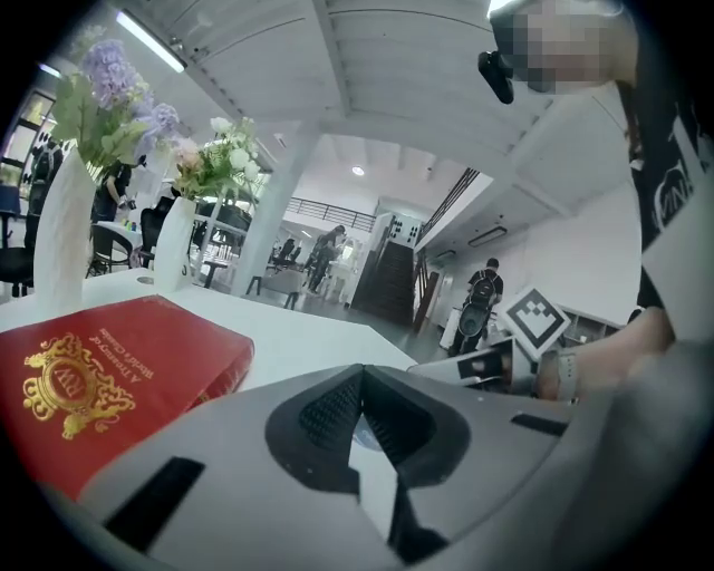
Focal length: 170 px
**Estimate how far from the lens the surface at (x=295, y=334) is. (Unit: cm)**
That's 37.2 centimetres.

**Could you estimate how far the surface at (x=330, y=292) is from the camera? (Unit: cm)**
Roughly 359.9 centimetres from the viewpoint.

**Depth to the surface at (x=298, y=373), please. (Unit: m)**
Roughly 0.234 metres.

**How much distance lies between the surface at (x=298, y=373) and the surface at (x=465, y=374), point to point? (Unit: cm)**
Roughly 22.8 centimetres.

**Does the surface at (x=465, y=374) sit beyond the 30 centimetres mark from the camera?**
no

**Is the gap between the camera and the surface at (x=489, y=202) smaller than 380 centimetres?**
yes

